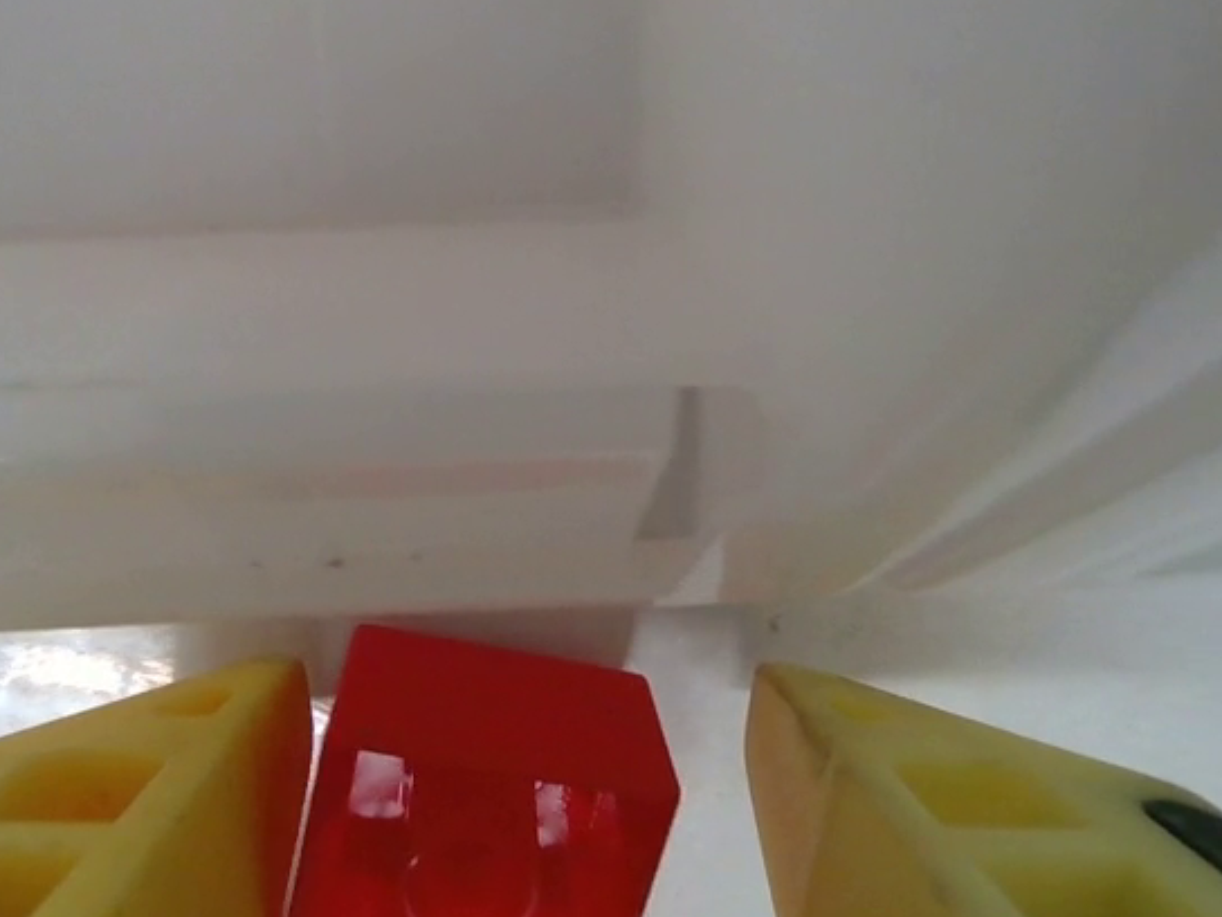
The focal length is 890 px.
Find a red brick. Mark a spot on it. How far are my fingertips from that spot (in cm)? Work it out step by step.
Where the fingertips would meet: at (534, 702), depth ≈ 9.4 cm
Red brick: at (481, 792), depth ≈ 8.0 cm
Forward = object depth − fingertip depth = 8.0 − 9.4 = -1.4 cm
Right of the fingertips ≈ -0.5 cm
Down from the fingertips ≈ 0.3 cm
Total distance = √(forward² + right² + down²) = √((-1.4)² + (-0.5)² + 0.3²) = 1.5 cm
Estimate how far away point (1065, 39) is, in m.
0.082
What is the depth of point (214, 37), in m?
0.078
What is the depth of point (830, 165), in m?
0.084
